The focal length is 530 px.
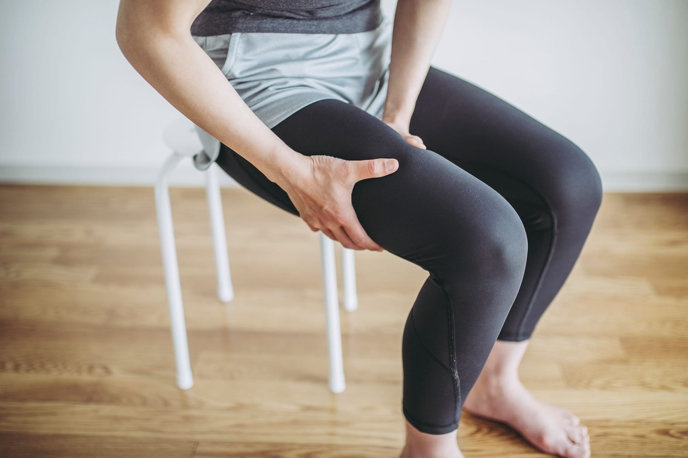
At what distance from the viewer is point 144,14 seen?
52 cm

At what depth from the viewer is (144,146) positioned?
1.67 m

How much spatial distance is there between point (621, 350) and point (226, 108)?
2.88ft

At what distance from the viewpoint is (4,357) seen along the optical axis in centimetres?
104

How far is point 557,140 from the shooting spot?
2.43 feet

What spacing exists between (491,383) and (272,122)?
540mm

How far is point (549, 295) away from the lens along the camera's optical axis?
801mm

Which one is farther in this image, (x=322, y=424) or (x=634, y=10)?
(x=634, y=10)

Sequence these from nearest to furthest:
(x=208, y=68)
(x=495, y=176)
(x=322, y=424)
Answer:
1. (x=208, y=68)
2. (x=495, y=176)
3. (x=322, y=424)

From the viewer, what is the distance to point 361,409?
92cm

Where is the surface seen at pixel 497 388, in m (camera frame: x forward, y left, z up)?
(0.86, -0.25, -0.26)

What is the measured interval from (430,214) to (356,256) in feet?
2.64

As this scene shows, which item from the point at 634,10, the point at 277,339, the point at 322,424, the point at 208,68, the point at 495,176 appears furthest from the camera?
the point at 634,10

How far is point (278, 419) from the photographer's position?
901 millimetres

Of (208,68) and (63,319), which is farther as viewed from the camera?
(63,319)

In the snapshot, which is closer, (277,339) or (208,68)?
(208,68)

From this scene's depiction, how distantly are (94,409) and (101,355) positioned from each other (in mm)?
144

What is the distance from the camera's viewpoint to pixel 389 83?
77 cm

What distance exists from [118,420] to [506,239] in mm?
720

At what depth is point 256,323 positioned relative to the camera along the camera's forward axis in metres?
1.13

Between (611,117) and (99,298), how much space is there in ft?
4.74

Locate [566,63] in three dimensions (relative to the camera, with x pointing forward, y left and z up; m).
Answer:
(1.47, -0.61, 0.46)

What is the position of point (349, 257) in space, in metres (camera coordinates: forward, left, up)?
(1.08, -0.01, -0.06)
